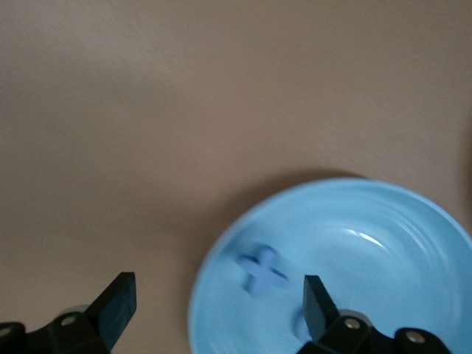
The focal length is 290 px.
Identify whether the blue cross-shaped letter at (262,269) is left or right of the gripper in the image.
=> To line up with the blue cross-shaped letter at (262,269), the gripper must shift right.
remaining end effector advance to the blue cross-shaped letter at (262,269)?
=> The forward distance from the fingertips along the tool axis to the blue cross-shaped letter at (262,269) is 0.04 meters.
